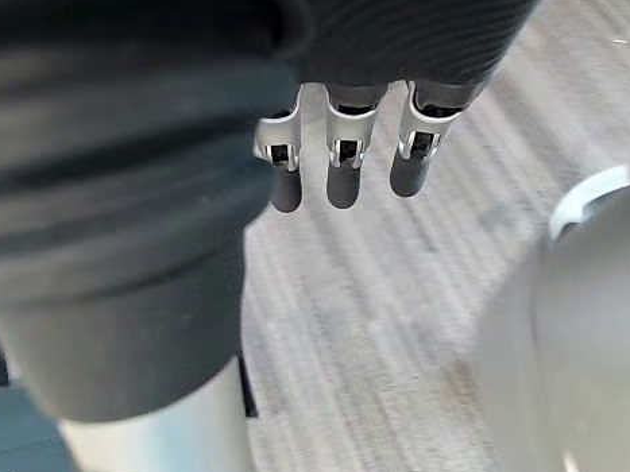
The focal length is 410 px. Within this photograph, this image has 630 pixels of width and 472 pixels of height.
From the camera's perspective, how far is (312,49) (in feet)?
0.208

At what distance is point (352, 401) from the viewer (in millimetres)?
574

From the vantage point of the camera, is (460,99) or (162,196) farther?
(460,99)

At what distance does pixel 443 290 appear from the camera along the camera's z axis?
550mm

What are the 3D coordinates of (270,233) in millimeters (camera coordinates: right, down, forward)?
(-74, -3, 680)

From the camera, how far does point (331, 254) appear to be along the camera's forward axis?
628mm

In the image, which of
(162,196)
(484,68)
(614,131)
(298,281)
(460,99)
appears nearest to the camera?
(162,196)

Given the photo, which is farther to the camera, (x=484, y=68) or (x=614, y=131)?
(x=614, y=131)

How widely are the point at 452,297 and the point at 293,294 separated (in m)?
0.240

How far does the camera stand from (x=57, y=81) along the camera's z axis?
0.039 meters

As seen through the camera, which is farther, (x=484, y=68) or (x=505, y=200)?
(x=505, y=200)

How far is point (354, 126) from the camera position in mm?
136

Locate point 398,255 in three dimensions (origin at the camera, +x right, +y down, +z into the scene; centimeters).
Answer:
(12.0, 2.8, 58.5)

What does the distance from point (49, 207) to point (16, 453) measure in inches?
24.39

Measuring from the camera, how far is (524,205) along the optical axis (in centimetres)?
52.8

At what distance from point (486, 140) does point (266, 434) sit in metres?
0.535

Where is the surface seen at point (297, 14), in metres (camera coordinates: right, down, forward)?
(-0.002, -0.029, 0.052)

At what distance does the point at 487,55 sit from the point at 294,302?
1.907 feet

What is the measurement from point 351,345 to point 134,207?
569 mm

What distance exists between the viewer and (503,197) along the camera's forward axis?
1.772 feet

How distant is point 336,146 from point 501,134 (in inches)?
19.10

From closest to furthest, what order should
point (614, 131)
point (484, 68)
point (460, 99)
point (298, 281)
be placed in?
point (484, 68)
point (460, 99)
point (614, 131)
point (298, 281)

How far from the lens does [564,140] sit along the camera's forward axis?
1.709 ft
